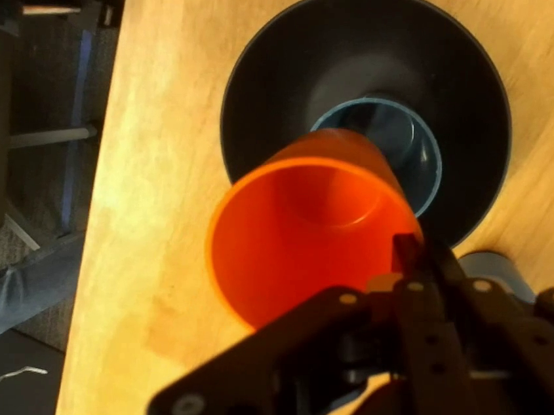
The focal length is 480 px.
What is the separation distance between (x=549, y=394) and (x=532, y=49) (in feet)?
0.911

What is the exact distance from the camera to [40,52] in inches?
48.26

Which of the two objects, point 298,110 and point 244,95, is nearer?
point 244,95

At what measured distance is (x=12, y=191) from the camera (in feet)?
4.662

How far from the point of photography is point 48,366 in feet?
5.145

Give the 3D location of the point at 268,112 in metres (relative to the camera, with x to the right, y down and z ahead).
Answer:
(-0.005, -0.063, 0.324)

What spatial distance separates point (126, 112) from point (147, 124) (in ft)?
0.061

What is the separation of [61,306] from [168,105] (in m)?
1.371

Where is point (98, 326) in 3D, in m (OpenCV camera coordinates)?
(-0.171, 0.116, 0.486)

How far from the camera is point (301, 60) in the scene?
31.4cm

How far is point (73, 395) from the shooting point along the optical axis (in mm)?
536

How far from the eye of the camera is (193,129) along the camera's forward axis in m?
0.378

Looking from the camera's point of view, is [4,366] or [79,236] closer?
[79,236]

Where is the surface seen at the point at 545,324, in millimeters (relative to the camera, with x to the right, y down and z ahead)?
(57, 25, 96)

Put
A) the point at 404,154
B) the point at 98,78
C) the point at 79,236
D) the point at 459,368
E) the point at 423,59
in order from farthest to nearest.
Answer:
1. the point at 98,78
2. the point at 79,236
3. the point at 404,154
4. the point at 423,59
5. the point at 459,368

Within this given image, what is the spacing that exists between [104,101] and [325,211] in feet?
3.665

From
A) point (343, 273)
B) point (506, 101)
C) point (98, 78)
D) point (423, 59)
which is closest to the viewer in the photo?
point (343, 273)

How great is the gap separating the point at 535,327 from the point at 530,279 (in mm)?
290

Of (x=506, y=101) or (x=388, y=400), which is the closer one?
(x=388, y=400)

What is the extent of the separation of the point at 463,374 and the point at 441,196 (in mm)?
248

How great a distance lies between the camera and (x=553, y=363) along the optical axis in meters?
0.084

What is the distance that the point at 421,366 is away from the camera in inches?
3.37

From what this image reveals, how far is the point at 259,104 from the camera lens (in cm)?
31.4
